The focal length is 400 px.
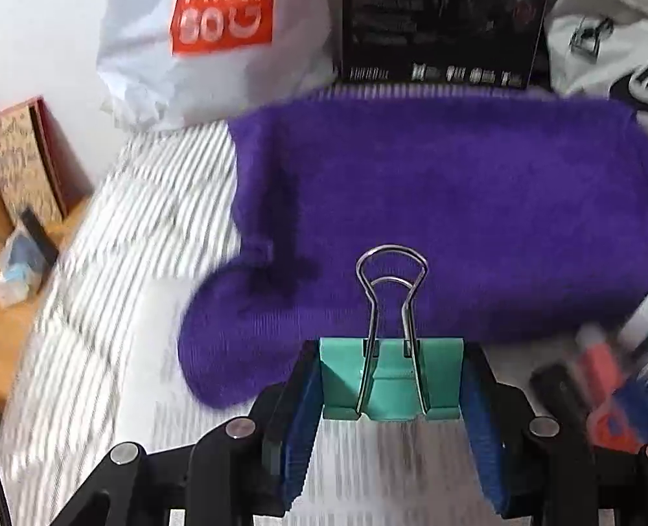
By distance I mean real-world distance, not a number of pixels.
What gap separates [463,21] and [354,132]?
178mm

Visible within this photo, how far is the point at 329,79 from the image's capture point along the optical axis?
390 mm

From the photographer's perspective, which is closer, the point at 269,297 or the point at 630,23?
the point at 269,297

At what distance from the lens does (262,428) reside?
0.08 metres

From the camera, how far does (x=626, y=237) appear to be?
0.23 metres

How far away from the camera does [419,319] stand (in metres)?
0.17

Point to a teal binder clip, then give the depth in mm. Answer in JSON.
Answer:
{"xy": [393, 375], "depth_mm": 109}

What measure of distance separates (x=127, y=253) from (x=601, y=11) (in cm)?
50.0

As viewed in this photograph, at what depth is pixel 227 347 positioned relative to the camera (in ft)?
0.56

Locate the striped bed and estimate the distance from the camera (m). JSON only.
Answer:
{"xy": [137, 203], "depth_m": 0.302}

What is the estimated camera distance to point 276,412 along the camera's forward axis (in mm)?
84

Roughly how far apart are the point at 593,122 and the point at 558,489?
364 mm

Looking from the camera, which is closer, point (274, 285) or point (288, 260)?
point (274, 285)

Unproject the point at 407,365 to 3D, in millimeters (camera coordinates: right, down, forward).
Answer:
(23, 29, 108)

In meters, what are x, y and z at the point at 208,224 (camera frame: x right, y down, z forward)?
(-0.083, -0.027, 0.277)

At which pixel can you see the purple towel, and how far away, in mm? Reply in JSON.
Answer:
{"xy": [449, 216], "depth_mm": 252}

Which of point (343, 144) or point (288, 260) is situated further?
point (343, 144)

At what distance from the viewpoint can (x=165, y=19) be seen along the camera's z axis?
0.892 ft

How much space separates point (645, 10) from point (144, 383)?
53.3cm

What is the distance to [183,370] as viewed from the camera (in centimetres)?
18.1
